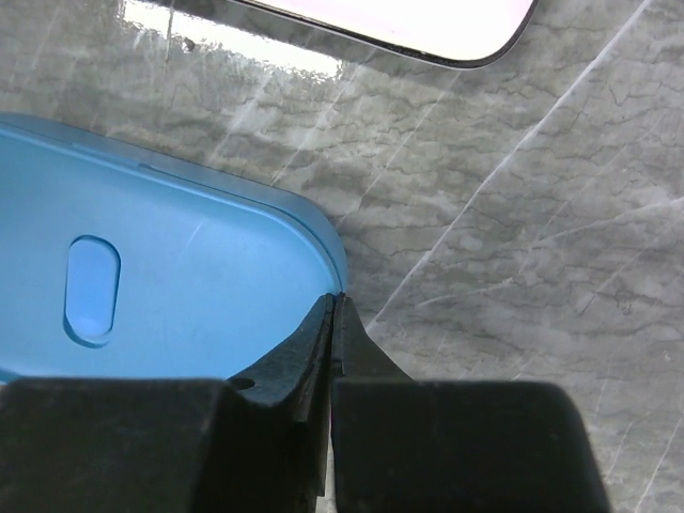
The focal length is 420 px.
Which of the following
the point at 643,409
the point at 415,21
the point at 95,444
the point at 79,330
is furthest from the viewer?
the point at 643,409

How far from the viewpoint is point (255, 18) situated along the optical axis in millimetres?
174

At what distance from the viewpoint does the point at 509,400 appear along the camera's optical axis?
33 mm

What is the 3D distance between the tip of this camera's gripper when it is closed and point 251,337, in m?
0.04

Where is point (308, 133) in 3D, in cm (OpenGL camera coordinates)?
(-1.9, 5.3, -18.5)

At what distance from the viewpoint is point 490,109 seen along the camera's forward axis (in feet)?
0.58

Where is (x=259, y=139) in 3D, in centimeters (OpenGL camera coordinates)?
(-4.1, 5.1, -18.7)

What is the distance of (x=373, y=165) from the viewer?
0.19 meters

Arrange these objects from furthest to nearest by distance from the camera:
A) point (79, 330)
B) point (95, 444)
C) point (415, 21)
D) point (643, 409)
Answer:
point (643, 409), point (79, 330), point (415, 21), point (95, 444)

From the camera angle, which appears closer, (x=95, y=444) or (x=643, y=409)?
(x=95, y=444)

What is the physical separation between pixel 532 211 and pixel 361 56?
0.330ft

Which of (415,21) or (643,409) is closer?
(415,21)

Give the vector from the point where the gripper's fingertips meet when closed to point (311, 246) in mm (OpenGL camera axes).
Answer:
(-8, 21, 0)

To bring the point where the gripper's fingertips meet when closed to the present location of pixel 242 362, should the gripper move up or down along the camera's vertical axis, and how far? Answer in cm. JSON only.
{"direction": "down", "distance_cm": 2.4}

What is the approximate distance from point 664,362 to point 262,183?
21.2 centimetres

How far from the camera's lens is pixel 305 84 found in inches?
7.06

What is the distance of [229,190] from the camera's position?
15.7 centimetres

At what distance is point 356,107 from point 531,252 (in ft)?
0.34

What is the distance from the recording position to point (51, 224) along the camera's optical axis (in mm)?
159

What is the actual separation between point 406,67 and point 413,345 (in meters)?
0.13

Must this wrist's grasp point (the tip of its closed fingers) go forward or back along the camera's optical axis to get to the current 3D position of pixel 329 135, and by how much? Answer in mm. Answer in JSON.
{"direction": "forward", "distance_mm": 35}

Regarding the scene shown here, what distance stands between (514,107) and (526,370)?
0.12 meters

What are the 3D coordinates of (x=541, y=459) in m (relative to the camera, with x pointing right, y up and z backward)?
(0.014, -0.015, -0.030)

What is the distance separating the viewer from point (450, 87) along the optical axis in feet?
0.58

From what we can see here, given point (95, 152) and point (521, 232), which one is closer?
point (95, 152)

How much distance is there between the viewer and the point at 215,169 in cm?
19.1

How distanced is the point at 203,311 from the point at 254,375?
0.302ft
